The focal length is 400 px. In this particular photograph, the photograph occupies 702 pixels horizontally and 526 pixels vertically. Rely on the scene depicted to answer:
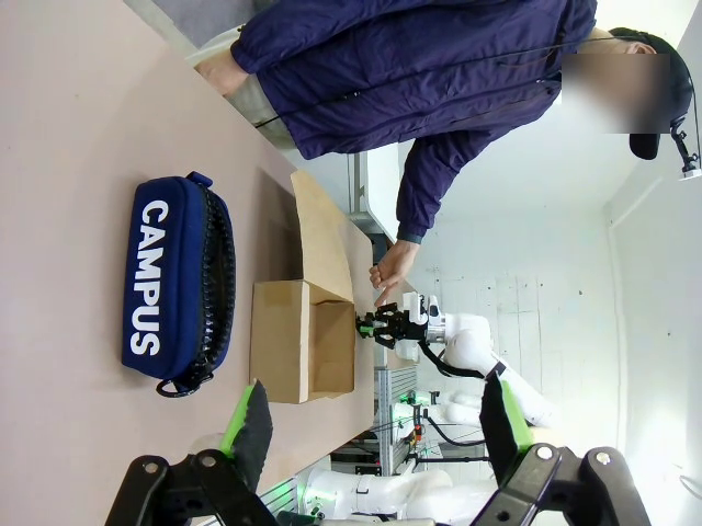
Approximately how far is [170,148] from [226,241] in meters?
0.165

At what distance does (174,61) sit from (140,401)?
1.374 ft

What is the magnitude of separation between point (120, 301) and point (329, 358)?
0.489m

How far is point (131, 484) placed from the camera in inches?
3.07

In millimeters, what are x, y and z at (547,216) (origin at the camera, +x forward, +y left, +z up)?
(3295, -1785, 479)

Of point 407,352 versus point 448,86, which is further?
point 407,352

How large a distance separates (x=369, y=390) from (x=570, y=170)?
7.882ft

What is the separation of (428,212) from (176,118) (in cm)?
65.4

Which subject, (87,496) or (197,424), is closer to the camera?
(87,496)

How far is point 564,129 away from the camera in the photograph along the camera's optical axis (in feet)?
6.986

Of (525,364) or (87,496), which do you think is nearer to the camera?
(87,496)

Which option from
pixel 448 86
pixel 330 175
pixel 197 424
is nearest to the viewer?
pixel 197 424

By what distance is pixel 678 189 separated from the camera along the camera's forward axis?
72.46 inches

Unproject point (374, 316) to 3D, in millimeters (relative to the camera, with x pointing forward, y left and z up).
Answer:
(1096, -64, -131)

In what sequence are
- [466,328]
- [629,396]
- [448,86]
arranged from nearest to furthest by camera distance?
[448,86], [466,328], [629,396]

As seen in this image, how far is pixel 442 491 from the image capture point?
909 mm

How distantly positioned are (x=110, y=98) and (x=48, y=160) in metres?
0.108

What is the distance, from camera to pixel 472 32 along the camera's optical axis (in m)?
0.528

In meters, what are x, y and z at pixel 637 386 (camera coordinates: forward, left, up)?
(2.586, -2.371, -0.973)

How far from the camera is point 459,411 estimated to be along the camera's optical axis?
1899 mm

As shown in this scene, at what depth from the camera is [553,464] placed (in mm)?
87

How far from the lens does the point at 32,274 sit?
257mm

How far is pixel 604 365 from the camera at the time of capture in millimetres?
2987
